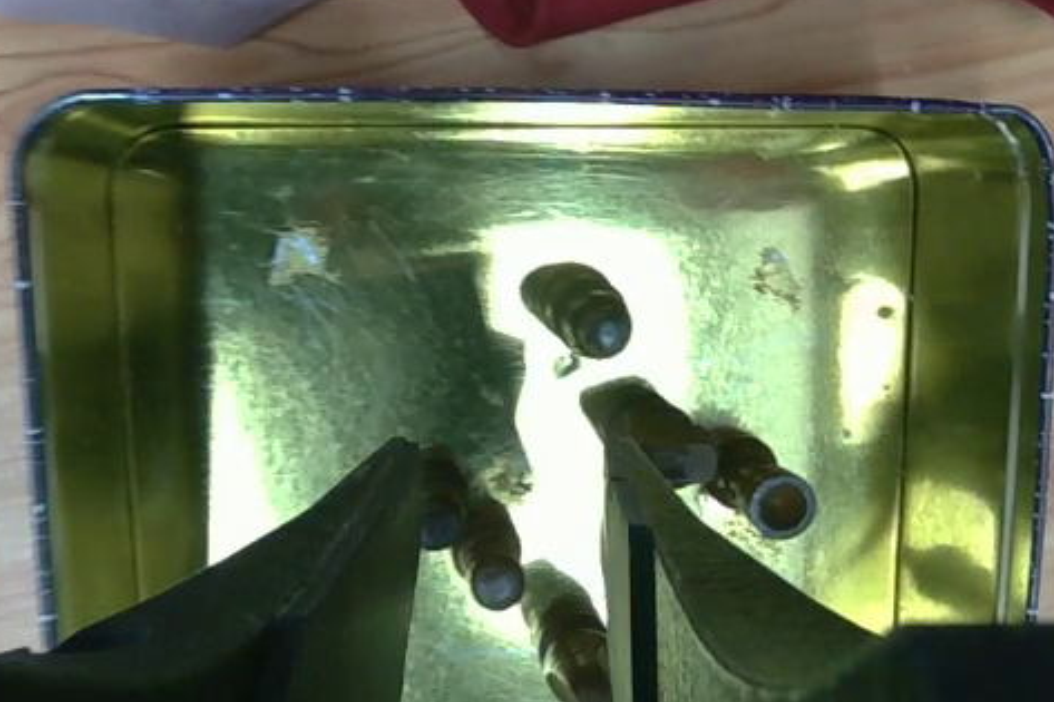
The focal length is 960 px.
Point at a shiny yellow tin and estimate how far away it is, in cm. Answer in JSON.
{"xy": [284, 239], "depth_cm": 19.4}
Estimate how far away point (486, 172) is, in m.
0.197
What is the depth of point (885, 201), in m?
0.208
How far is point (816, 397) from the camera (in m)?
0.214
